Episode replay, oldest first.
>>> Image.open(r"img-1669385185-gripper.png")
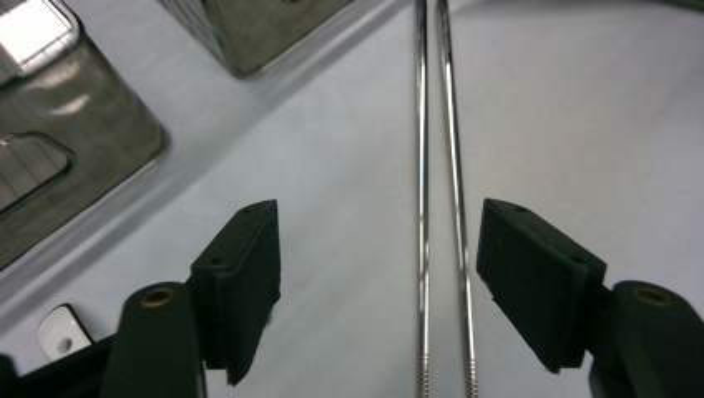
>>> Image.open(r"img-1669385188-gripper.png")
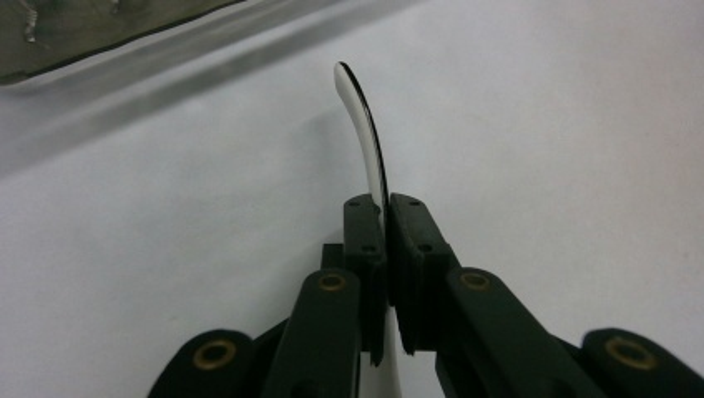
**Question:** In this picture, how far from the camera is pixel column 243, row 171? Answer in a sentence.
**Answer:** The z-distance from the camera to pixel column 243, row 171 is 120 mm.

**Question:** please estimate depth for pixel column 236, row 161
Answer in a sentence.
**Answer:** The photo places pixel column 236, row 161 at a depth of 120 mm.

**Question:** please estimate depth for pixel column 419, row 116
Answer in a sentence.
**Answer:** Seen from the camera, pixel column 419, row 116 lies at a depth of 137 mm.

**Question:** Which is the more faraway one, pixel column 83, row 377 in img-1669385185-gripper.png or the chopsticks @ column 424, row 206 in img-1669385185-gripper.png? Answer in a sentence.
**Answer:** Between pixel column 83, row 377 in img-1669385185-gripper.png and the chopsticks @ column 424, row 206 in img-1669385185-gripper.png, the object deeper in the scene is the chopsticks @ column 424, row 206 in img-1669385185-gripper.png.

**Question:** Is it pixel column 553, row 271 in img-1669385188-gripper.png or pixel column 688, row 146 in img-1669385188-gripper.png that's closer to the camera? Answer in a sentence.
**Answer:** The nearer to the camera, of pixel column 553, row 271 in img-1669385188-gripper.png and pixel column 688, row 146 in img-1669385188-gripper.png, is pixel column 553, row 271 in img-1669385188-gripper.png.

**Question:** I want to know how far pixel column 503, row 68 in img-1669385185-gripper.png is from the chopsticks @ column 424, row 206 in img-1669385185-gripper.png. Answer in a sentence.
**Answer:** Measured in 3D, the distance from pixel column 503, row 68 in img-1669385185-gripper.png to the chopsticks @ column 424, row 206 in img-1669385185-gripper.png is 100 mm.

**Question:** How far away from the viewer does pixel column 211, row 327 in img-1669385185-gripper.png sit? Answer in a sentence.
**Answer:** The camera's distance to pixel column 211, row 327 in img-1669385185-gripper.png comes out to 68 mm.

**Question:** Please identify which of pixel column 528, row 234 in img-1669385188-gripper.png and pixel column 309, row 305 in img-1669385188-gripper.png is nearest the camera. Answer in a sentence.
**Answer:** The nearer to the camera, of pixel column 528, row 234 in img-1669385188-gripper.png and pixel column 309, row 305 in img-1669385188-gripper.png, is pixel column 309, row 305 in img-1669385188-gripper.png.

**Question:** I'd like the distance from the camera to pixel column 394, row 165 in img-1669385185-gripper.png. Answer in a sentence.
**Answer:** Pixel column 394, row 165 in img-1669385185-gripper.png lies at roughly 189 mm from the camera.

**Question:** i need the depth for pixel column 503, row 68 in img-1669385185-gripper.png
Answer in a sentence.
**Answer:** The z-distance from the camera to pixel column 503, row 68 in img-1669385185-gripper.png is 211 mm.

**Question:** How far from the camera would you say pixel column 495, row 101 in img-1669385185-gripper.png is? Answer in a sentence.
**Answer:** The depth of pixel column 495, row 101 in img-1669385185-gripper.png is 204 mm.

